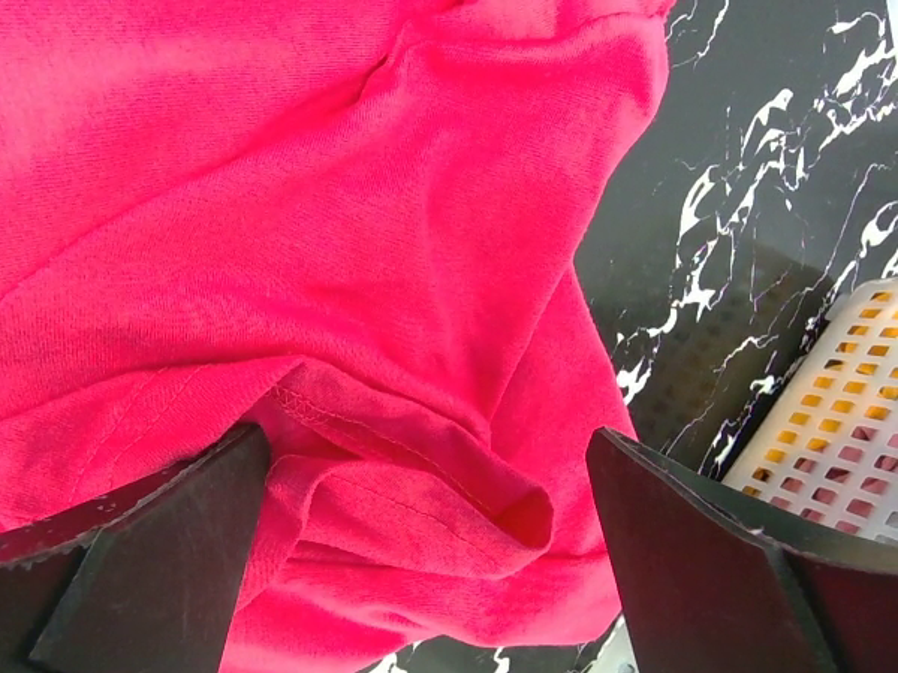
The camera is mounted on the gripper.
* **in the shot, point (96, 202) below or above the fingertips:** above
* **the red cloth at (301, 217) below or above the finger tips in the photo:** above
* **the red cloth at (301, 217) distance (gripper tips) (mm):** 61
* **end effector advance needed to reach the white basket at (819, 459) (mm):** 45
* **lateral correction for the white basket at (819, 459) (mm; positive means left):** -168
